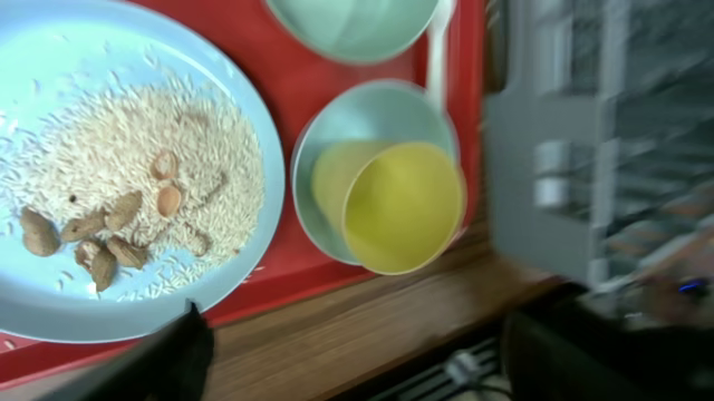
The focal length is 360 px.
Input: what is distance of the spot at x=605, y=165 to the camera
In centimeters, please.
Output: 24.2 centimetres.
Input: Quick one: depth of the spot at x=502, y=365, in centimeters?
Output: 38.8 centimetres.
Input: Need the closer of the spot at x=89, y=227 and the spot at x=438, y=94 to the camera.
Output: The spot at x=89, y=227.
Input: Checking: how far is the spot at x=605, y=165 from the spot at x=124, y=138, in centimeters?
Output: 29.8 centimetres.
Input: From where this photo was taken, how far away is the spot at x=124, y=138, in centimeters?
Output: 19.5 centimetres.
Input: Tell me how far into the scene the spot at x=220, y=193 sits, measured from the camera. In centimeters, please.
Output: 22.5 centimetres.
